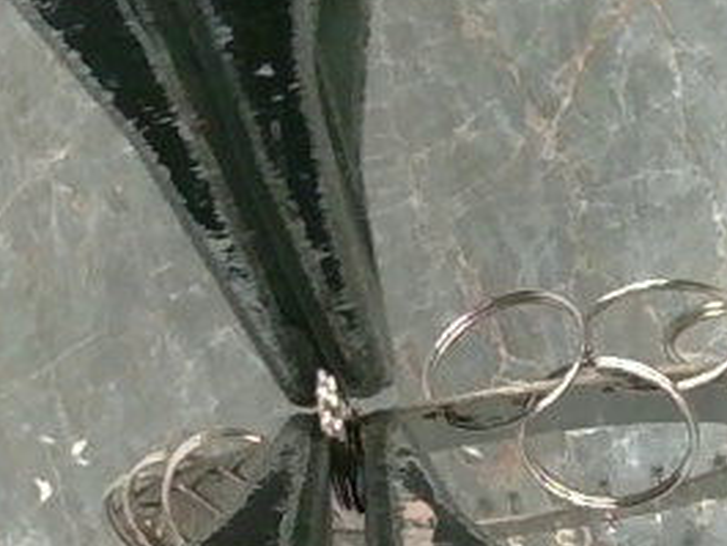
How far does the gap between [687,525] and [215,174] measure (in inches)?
14.55

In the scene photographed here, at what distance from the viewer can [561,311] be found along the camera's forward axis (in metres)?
0.475

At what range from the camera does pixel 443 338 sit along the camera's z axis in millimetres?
485

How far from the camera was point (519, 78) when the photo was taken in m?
0.508

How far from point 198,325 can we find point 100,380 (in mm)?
54

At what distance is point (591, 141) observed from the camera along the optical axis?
1.614ft

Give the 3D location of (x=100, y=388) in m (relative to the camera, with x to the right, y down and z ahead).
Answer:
(-0.120, 0.053, 0.540)

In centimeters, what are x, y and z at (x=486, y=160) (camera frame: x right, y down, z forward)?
(5.2, -4.7, 50.4)

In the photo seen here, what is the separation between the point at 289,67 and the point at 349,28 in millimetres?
38

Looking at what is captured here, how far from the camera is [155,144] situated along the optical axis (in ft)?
0.376

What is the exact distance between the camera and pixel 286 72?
0.112m

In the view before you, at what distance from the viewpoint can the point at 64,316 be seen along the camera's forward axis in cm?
55.4

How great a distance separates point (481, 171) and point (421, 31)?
7.4cm

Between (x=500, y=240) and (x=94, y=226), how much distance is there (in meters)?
0.196

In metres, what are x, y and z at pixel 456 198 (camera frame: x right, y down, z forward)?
(0.039, -0.031, 0.505)

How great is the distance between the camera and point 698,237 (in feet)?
1.535

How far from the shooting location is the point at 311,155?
0.118m
